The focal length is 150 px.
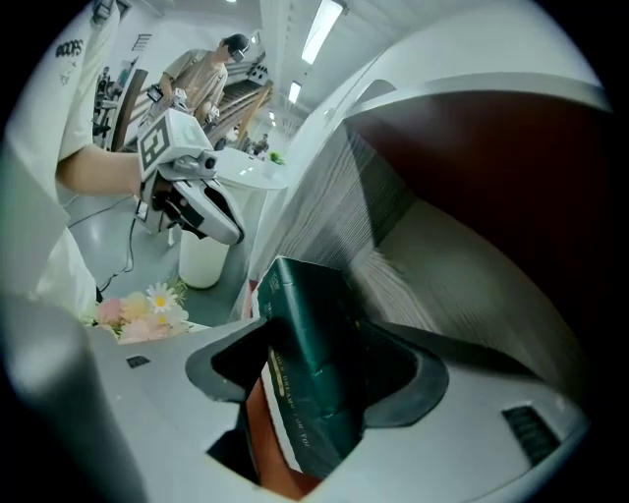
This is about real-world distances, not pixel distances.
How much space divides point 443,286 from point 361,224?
0.116m

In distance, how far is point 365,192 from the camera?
15.8 cm

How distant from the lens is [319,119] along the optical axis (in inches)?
48.74

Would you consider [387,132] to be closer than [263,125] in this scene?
Yes

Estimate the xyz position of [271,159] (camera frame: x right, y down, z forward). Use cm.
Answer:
(-27.1, -56.1, 83.3)

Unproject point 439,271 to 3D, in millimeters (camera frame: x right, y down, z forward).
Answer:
(127, 23, 123)

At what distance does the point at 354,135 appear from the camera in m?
0.119

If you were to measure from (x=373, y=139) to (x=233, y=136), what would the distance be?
352.3cm

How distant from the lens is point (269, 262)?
7.38 inches

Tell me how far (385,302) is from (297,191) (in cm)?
16.3

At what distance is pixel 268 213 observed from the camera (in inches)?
51.87

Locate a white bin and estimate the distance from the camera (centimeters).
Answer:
[201,260], 76.8 centimeters

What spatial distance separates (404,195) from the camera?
0.550ft

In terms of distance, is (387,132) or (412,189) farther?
(412,189)

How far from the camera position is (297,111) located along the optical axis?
3349 mm

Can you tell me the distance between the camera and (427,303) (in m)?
0.124

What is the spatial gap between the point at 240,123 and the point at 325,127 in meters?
3.063

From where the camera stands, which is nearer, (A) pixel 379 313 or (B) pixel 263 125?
(A) pixel 379 313
